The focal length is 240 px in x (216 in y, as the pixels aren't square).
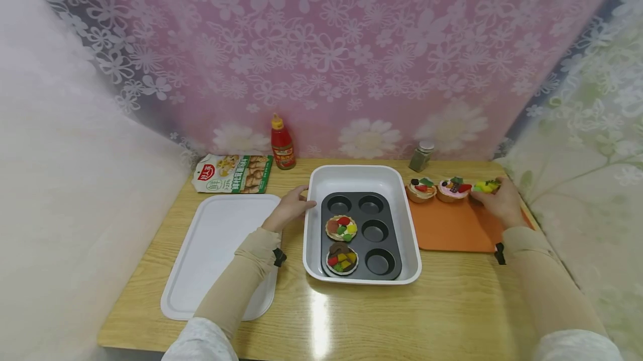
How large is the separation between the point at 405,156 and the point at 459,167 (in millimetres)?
180

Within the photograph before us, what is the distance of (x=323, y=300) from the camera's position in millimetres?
520

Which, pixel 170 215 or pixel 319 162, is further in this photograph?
pixel 319 162

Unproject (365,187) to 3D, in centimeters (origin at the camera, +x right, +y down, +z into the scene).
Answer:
(14.1, 2.3, 68.1)

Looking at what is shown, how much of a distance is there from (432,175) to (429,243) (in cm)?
26.4

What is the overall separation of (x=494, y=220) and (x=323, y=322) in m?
0.52

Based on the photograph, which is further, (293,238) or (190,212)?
(190,212)

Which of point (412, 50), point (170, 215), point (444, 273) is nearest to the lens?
point (412, 50)

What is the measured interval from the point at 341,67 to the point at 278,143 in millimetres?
290

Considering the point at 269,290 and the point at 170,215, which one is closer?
the point at 269,290

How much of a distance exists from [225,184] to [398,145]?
55.3cm

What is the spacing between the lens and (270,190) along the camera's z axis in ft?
2.44

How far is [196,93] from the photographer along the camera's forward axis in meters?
0.62

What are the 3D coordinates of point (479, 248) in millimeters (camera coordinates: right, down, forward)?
(398, 183, 585)

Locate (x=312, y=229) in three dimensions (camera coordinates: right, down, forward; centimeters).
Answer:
(-0.6, 13.9, 61.7)

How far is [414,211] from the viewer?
661mm

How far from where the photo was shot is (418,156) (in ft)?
2.38

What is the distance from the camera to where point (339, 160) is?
829mm

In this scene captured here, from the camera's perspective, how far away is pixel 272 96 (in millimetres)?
612

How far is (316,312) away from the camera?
50.3cm

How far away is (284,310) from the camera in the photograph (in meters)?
0.52

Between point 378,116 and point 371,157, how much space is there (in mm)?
185

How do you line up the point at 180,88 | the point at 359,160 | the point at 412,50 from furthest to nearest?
the point at 359,160 > the point at 180,88 > the point at 412,50
